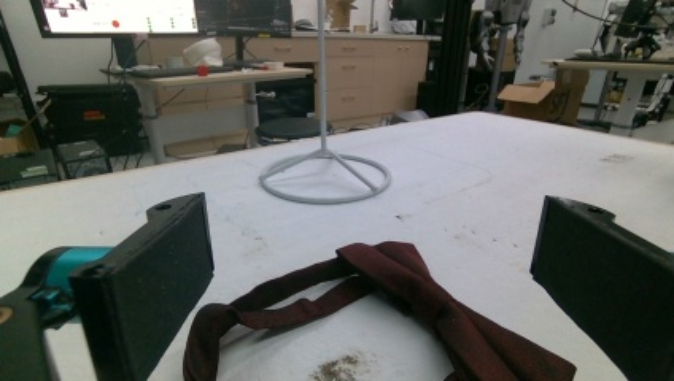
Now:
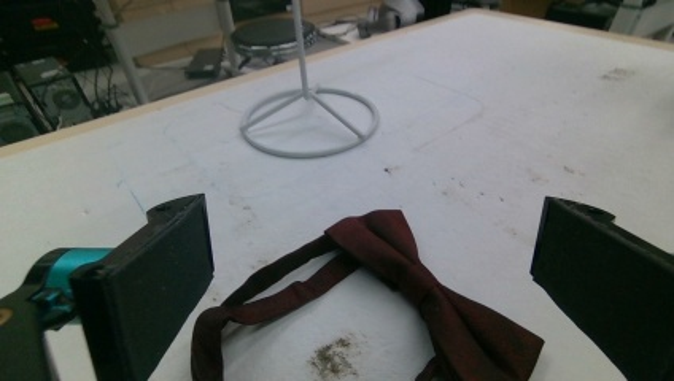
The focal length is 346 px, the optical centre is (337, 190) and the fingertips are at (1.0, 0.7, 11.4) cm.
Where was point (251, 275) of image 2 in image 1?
[257, 286]
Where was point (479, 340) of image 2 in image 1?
[502, 358]
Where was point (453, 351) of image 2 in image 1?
[475, 359]
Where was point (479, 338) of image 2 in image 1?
[503, 355]
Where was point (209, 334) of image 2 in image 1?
[208, 327]
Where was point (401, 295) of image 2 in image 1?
[414, 320]
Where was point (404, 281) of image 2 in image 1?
[418, 299]
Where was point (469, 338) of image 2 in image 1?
[491, 352]
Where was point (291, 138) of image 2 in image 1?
[307, 189]
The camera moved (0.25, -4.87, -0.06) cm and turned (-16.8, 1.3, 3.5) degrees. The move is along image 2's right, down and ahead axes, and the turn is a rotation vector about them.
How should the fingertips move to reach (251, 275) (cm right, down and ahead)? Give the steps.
In image 1: (257, 286)
Lens distortion: small
Without the rotation = (257, 286) rotated by (16.8, -1.3, -3.5) degrees = (255, 187)
Shift in y = 187 - 275 = -88 px
Pixels from centre = 187 - 190 = -3 px
Depth = (focal length * move down - pixels from centre * move ahead) / shift = (346 * (-4.87) - (-3) * (-0.06)) / (-88) = (-1685.02 - 0.18) / (-88) = -1685.2 / (-88) = 19.2 cm
Right of the camera = (x - centre x) * depth / focal length = (251 - 337) * 19.2 / 346 = -4.8 cm
Down from the camera = (y - centre y) * depth / focal length = (275 - 190) * 19.2 / 346 = 4.7 cm
Offset = (right, down, depth) - fingertips = (-4.8, 4.7, 19.2) - (1.0, 0.7, 11.4) = (-5.8, 4.0, 7.8) cm
If I closed now, would that point be between the fingertips? no
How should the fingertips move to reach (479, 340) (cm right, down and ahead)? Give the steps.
In image 1: (502, 358)
Lens distortion: small
Without the rotation = (502, 358) rotated by (16.8, -1.3, -3.5) degrees = (485, 236)
Shift in y = 236 - 340 = -104 px
Pixels from centre = 236 - 190 = 46 px
Depth = (focal length * move down - pixels from centre * move ahead) / shift = (346 * (-4.87) - 46 * (-0.06)) / (-104) = (-1685.02 - (-2.76)) / (-104) = -1682.26 / (-104) = 16.2 cm
Right of the camera = (x - centre x) * depth / focal length = (479 - 337) * 16.2 / 346 = 6.6 cm
Down from the camera = (y - centre y) * depth / focal length = (340 - 190) * 16.2 / 346 = 7.0 cm
Offset = (right, down, depth) - fingertips = (6.6, 7.0, 16.2) - (1.0, 0.7, 11.4) = (5.6, 6.3, 4.8) cm
If I closed now, would that point be between the fingertips? no
